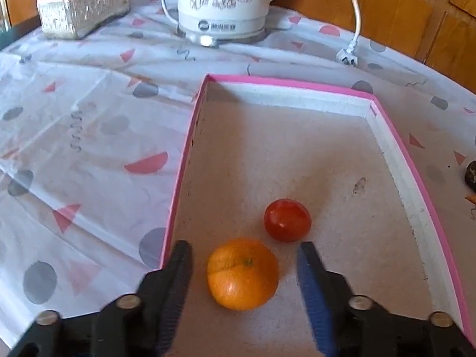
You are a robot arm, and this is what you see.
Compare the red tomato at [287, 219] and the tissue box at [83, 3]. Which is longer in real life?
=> The tissue box
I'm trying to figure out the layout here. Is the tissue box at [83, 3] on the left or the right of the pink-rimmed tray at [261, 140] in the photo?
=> Left
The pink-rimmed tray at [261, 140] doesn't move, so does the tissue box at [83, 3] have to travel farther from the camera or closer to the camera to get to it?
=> Closer
